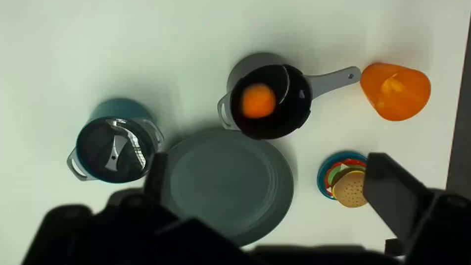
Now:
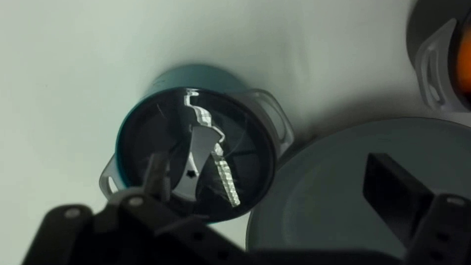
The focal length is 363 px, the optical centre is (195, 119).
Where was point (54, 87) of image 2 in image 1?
[38, 108]
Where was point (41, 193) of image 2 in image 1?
[27, 169]
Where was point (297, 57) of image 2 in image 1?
[175, 95]
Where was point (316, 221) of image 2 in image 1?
[191, 183]
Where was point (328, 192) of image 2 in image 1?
[196, 167]
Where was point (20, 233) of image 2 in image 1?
[11, 195]
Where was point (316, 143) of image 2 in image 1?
[184, 141]
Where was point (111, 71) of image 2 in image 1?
[72, 100]
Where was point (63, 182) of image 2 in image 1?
[41, 163]
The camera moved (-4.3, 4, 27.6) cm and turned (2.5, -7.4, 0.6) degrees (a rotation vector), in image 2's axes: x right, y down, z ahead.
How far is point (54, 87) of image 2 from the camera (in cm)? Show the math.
Same point in image 1: (38, 108)
Lens distortion: small
With the camera's turn undone = (38, 108) rotated by (-2.5, 7.4, -0.6) degrees = (91, 125)
Shift in y = 125 - 87 = 38 px
Pixels from centre = 125 - 119 = 6 px
Depth = (focal length · move down - pixels from centre · move ahead) / shift = (363 · 4 - 6 · 27.6) / 38 = (1452 - 165.6) / 38 = 1286.4 / 38 = 33.9 cm
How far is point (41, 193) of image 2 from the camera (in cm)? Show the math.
Same point in image 1: (27, 169)
Lens distortion: small
With the camera's turn undone = (27, 169) rotated by (-2.5, 7.4, -0.6) degrees = (81, 184)
Shift in x = 81 - 41 = 40 px
Pixels from centre = 81 - 195 = -114 px
Depth = (focal length · move right - pixels from centre · move ahead) / shift = (363 · (-4.3) - (-114) · 27.6) / 40 = (-1560.9 - (-3146.4)) / 40 = 1585.5 / 40 = 39.6 cm
